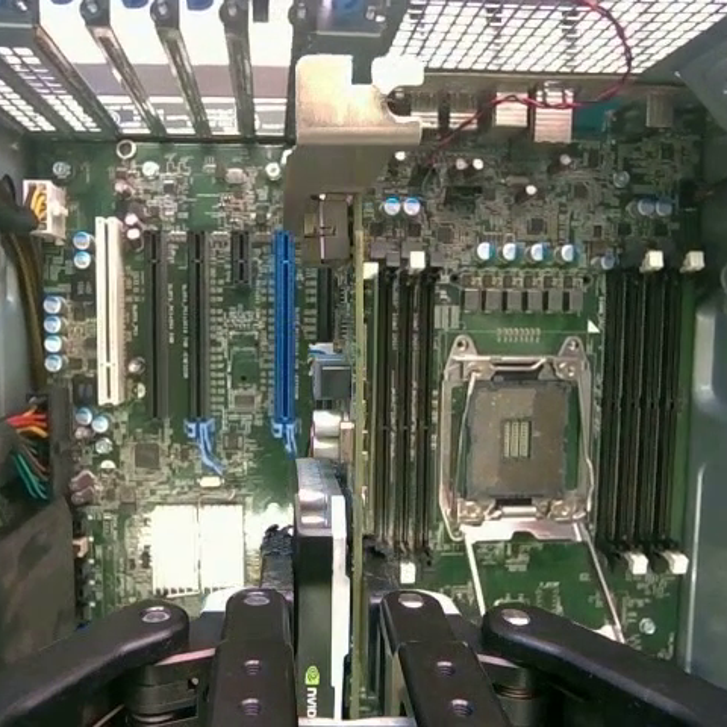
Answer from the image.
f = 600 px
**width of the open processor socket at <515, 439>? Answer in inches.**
3.0 in.

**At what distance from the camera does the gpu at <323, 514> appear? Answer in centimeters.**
13.3 cm.

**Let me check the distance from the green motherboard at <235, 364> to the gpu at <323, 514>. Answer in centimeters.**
16.5 cm.

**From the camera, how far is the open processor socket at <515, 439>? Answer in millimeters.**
297 mm.

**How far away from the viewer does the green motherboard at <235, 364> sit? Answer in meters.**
0.290 m.

